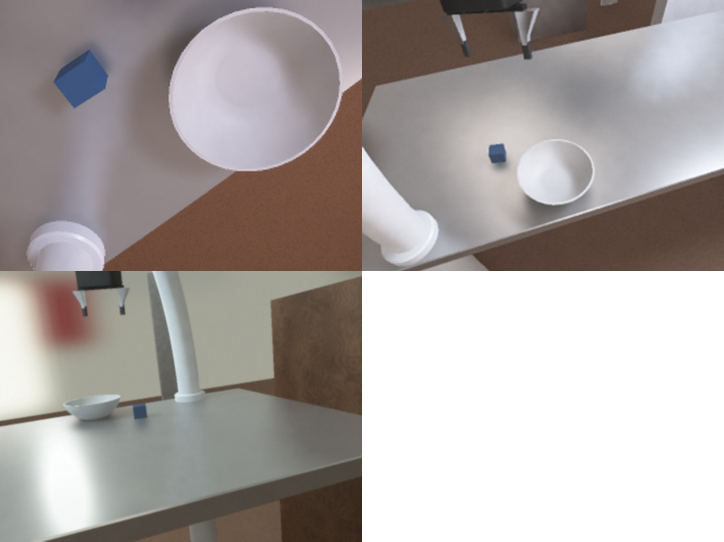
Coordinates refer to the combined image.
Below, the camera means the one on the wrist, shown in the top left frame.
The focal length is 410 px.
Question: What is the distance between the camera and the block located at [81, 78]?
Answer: Close to 31.8 centimetres.

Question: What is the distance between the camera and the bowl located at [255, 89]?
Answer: Close to 36.5 centimetres.

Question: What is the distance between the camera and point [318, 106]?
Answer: Close to 34.9 centimetres.

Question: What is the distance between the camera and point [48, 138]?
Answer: Close to 37.7 centimetres.

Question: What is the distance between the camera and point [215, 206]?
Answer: Close to 134.4 centimetres.

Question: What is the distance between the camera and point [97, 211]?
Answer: Close to 42.5 centimetres.

